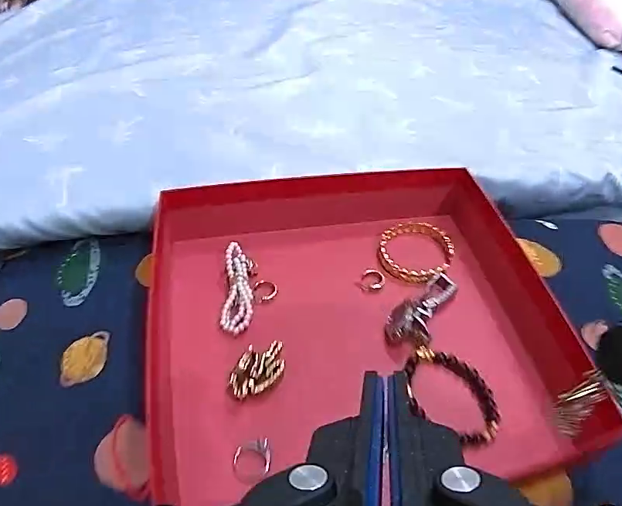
the planet-print navy cloth at <61, 501> vs the shallow red cardboard tray at <308, 192> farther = shallow red cardboard tray
camera proximity the point at <491, 451> vs the point at <317, 480> = point at <317, 480>
closer one (the point at <321, 409>, the point at <287, 227>) = point at <321, 409>
the planet-print navy cloth at <61, 501>–the shallow red cardboard tray at <308, 192> distance (millimeters) = 268
measured depth of the point at <132, 430> (millimeters) = 251
point-to-point distance the point at <208, 278>–the point at <236, 303> (millimeters) = 35
the point at <208, 278> distance from viewpoint (millimeters) = 333
